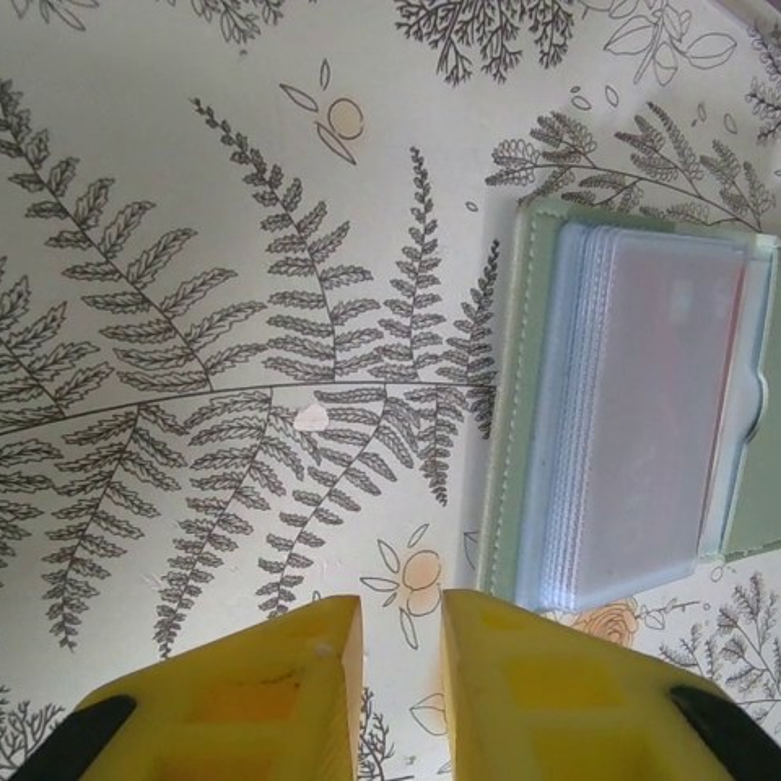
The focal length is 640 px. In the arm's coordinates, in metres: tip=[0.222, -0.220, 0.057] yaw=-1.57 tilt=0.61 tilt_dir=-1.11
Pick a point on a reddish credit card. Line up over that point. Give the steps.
Reddish credit card: at (674, 349)
Where the gripper would land: (289, 525)
Gap right in the image ~ 0.098 m
Gap up in the image ~ 0.030 m
Image right, in the arm's axes = (cos(yaw), sin(yaw)) = (cos(-1.57), sin(-1.57)) = (0.001, -1.000)
Image up, in the arm's axes = (-sin(yaw), cos(yaw)) = (1.000, 0.001)
Move = gap right * image right + gap up * image up = 0.098 * (0.001, -1.000) + 0.030 * (1.000, 0.001) = (0.030, -0.098) m
Target = tip + move = (0.222, -0.220) + (0.030, -0.098) = (0.252, -0.318) m
Distance to move = sqrt(0.030**2 + (-0.098)**2) = 0.102 m
Lined up before moving (within 0.02 m)? 0.102 >= 0.02, so no
